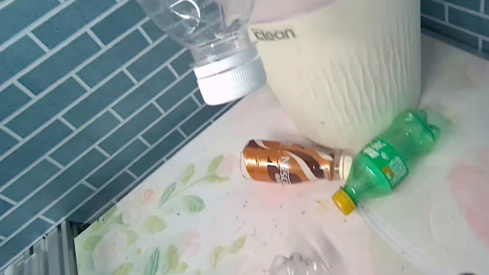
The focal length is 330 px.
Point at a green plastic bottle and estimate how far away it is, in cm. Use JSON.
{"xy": [393, 151], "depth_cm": 41.7}
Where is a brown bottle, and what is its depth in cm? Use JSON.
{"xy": [275, 161], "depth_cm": 48.0}
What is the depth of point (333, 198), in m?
0.429
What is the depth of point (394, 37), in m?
0.385
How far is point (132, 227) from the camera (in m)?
0.576
